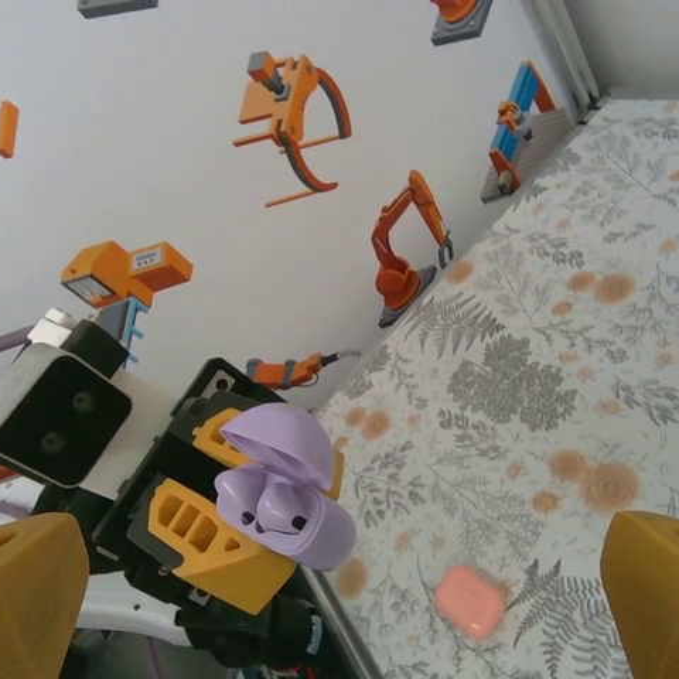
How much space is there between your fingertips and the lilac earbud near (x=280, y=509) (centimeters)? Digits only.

6.8

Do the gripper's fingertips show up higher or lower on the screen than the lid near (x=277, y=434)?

lower

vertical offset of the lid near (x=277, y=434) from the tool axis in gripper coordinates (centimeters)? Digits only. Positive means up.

-2.5

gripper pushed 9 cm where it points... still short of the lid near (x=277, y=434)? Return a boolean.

false

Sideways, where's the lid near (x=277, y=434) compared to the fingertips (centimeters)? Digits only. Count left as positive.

+1.9

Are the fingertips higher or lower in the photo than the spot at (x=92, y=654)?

higher

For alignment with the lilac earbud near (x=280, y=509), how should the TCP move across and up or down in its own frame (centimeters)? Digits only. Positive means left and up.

[+1.8, -4.1]

